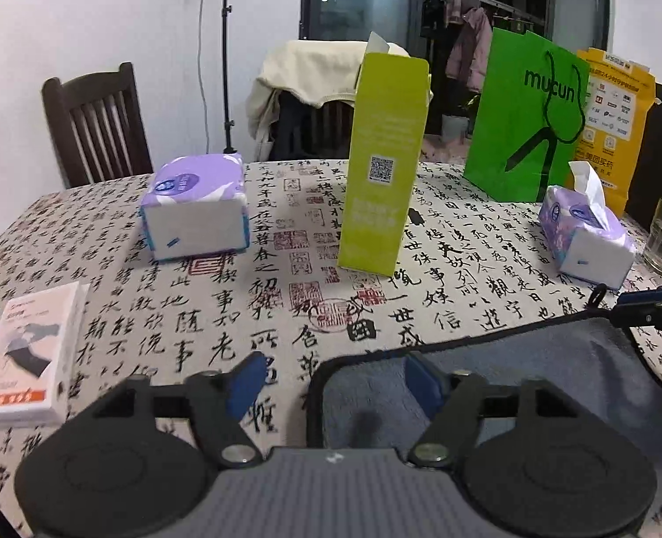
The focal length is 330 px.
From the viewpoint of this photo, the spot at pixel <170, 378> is 19.2 cm away.
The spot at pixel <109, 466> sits 4.5 cm from the camera.
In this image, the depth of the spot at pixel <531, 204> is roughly 45.9 cm.
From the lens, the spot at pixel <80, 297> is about 23.1 cm away.
